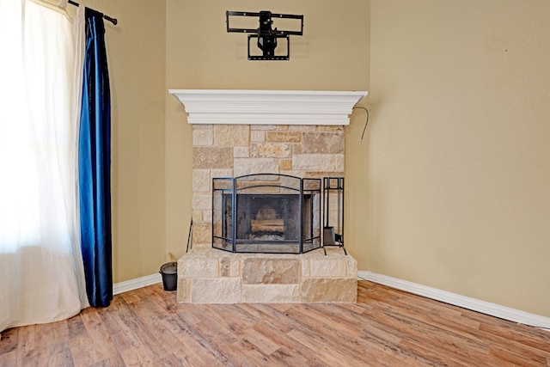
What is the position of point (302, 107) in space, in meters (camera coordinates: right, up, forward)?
(0.25, 0.69, 2.27)

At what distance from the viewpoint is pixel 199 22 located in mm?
2459

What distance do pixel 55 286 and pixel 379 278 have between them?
269 centimetres

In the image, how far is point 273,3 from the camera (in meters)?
2.48

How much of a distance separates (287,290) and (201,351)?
790 mm

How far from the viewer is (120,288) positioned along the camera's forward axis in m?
2.23

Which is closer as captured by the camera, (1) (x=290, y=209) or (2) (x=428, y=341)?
(2) (x=428, y=341)

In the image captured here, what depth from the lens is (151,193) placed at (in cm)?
243

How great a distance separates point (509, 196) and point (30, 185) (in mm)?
3393

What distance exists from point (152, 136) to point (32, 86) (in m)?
0.88

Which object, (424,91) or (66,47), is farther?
(424,91)

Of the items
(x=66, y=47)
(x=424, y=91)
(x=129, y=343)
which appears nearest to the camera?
(x=129, y=343)

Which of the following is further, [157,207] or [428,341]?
[157,207]

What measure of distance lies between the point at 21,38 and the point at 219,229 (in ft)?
6.40

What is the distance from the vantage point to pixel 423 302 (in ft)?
6.89

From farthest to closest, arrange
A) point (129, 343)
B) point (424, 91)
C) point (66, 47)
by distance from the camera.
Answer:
1. point (424, 91)
2. point (66, 47)
3. point (129, 343)

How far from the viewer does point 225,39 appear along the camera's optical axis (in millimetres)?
2469

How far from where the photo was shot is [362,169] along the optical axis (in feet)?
8.36

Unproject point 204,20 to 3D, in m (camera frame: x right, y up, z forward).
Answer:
(-0.70, 1.60, 2.46)

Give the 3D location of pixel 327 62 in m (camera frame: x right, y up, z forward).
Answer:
(0.53, 1.21, 2.50)

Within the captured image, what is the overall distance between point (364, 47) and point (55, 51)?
2.61m

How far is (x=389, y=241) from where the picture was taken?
8.00ft

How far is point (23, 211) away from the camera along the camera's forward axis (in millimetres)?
1680
